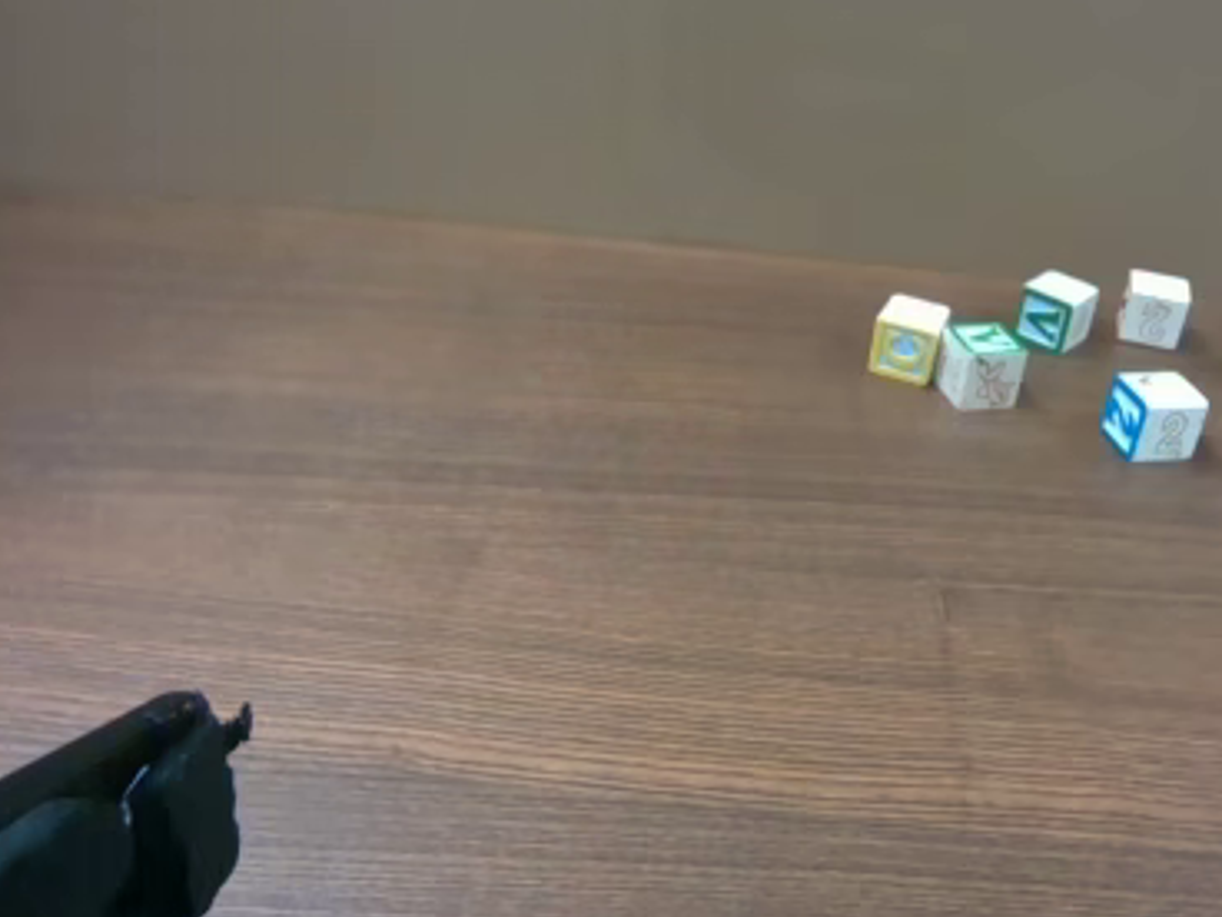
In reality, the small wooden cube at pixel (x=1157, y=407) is 4.1 cm wide.
